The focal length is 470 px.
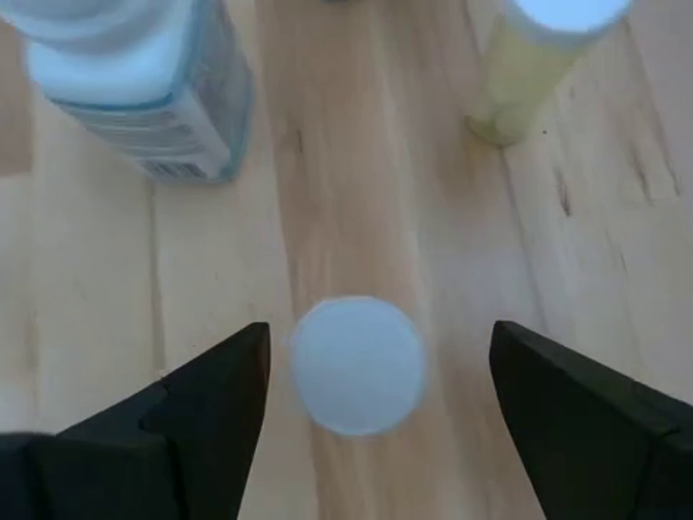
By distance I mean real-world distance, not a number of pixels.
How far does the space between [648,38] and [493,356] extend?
0.14m

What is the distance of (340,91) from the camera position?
0.17 m

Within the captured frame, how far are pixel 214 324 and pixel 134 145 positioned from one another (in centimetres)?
6.1

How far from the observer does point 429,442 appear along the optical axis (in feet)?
0.47

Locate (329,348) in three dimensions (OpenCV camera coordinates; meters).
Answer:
(-0.003, 0.018, 0.093)

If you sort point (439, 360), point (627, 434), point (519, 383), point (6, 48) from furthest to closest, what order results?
point (6, 48) → point (439, 360) → point (519, 383) → point (627, 434)

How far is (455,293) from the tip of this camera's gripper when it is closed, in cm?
5.3

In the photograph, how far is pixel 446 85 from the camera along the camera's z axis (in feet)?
0.56

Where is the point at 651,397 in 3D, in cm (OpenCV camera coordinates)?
(4.5, 2.0, 6.9)

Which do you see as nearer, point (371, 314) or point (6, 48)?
point (371, 314)

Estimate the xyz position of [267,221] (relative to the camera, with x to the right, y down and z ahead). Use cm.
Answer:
(-2.7, -1.3, 16.2)

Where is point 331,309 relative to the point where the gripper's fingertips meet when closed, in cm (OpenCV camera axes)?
(-1.1, -1.0, -1.4)

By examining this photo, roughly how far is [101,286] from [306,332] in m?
0.10

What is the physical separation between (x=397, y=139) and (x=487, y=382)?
0.287ft

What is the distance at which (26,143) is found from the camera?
0.569 feet

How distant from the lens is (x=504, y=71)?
0.13 metres

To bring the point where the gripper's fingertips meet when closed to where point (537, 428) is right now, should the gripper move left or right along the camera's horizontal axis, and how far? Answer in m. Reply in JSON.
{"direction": "right", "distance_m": 0.027}

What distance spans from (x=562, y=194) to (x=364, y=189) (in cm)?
6.7

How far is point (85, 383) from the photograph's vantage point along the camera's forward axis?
6.02 inches

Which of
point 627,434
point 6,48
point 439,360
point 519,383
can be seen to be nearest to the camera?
point 627,434

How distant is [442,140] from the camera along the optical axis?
16.6 centimetres

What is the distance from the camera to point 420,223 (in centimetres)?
16.0

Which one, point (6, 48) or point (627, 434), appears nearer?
point (627, 434)

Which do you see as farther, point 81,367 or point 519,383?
point 81,367

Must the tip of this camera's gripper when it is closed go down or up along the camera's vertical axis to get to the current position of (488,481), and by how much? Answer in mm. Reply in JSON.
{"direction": "down", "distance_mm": 48}

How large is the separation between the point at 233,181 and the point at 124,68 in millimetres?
63

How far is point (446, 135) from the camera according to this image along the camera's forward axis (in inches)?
6.55
